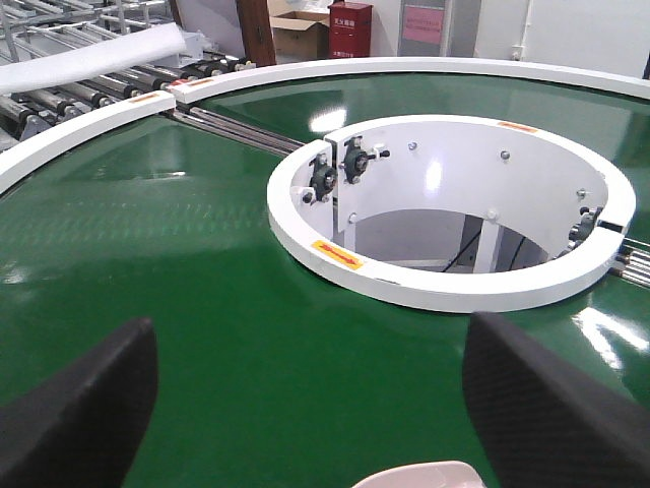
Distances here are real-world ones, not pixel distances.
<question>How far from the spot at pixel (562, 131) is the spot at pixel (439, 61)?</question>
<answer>542mm</answer>
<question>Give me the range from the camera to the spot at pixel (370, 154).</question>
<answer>1095mm</answer>
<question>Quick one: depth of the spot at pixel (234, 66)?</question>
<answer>1846mm</answer>
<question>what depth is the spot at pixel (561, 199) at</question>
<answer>970mm</answer>
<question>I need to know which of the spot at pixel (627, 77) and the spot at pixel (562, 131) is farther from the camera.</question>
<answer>the spot at pixel (627, 77)</answer>
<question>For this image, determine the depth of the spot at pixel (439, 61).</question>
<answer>1574mm</answer>
